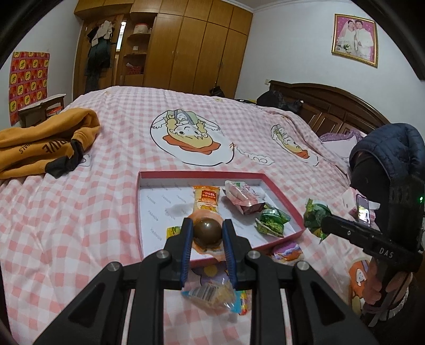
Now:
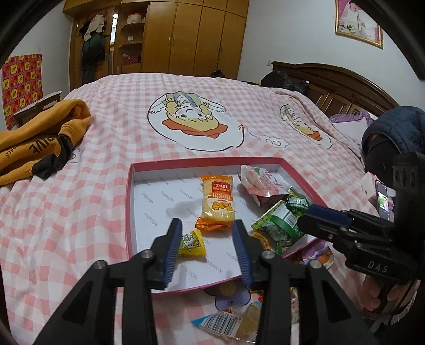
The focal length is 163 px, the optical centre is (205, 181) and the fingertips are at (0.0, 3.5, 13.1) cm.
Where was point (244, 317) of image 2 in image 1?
[221, 287]
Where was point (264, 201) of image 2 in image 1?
[246, 209]
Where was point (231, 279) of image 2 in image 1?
[213, 263]
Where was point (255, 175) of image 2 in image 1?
[237, 189]
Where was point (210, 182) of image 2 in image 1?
[200, 191]
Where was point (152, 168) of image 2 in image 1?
[155, 176]
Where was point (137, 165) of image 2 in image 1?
[143, 173]
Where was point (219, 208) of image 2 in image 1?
[205, 210]
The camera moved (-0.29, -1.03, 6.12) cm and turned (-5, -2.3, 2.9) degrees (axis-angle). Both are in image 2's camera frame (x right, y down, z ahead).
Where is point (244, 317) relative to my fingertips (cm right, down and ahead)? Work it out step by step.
Match in image 1: (221, 287)
Lens distortion: too large to triangulate
Estimated depth ≈ 9.4 cm
Right of the camera ≈ 3.1 cm
Down from the camera ≈ 10.8 cm
Offset = (right, down, depth) − fingertips = (3.1, 10.8, 9.4) − (0.0, 3.5, 13.1) = (3.1, 7.3, -3.7) cm
Between the fingers? no
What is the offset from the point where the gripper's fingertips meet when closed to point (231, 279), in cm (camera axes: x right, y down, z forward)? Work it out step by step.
Match in image 1: (213, 263)
Lens distortion: too large to triangulate
Estimated depth ≈ 12.0 cm
Right of the camera ≈ 2.2 cm
Down from the camera ≈ 8.4 cm
Offset = (right, down, depth) − fingertips = (2.2, 8.4, 12.0) − (0.0, 3.5, 13.1) = (2.2, 4.9, -1.1) cm
Between the fingers? no
